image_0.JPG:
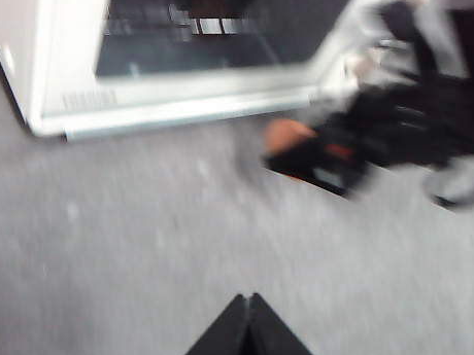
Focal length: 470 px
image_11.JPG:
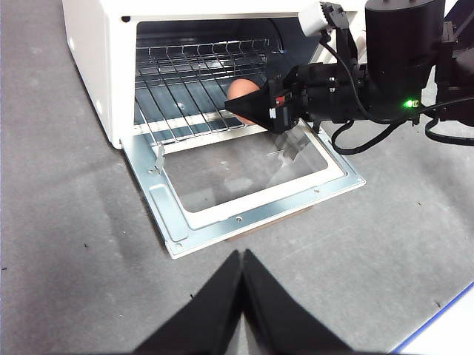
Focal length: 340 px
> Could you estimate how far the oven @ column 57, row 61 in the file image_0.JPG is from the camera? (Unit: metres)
Approx. 0.313 m
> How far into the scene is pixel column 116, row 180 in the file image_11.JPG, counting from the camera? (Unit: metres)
Approx. 0.415 m
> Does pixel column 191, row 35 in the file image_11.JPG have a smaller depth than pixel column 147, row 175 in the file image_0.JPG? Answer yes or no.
No
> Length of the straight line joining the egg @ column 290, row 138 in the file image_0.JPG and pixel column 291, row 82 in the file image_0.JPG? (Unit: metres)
Approx. 0.115 m
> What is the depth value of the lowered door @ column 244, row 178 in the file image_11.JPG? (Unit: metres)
Approx. 0.476 m
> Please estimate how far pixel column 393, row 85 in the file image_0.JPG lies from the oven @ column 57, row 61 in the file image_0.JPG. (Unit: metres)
Approx. 0.236 m
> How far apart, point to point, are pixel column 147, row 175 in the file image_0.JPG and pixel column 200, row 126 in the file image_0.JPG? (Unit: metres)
Approx. 0.087 m
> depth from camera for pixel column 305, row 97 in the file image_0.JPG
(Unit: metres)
Approx. 0.519 m
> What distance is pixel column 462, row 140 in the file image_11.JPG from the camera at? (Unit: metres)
Approx. 0.332 m
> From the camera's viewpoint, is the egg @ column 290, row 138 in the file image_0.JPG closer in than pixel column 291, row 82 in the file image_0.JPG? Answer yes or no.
Yes
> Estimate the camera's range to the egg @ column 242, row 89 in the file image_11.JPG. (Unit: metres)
Approx. 0.446 m
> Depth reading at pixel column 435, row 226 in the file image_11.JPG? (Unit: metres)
Approx. 0.527 m
